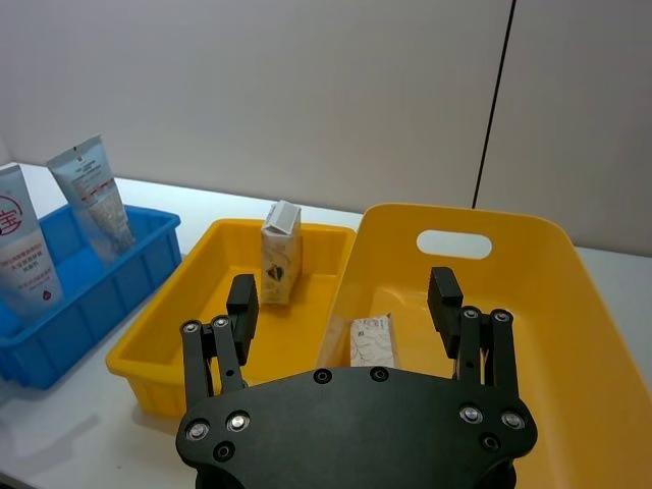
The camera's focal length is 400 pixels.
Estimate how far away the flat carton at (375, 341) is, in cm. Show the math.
Physical span ~ 3.6 cm
Endpoints: (350, 341), (392, 341)
Span in pixels = 392 - 350 = 42 px
Depth = focal length * physical span / span in pixels = 400 * 3.6 / 42 = 34.3 cm
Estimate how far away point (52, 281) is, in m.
0.429
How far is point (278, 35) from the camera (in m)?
0.565
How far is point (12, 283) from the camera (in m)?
0.396
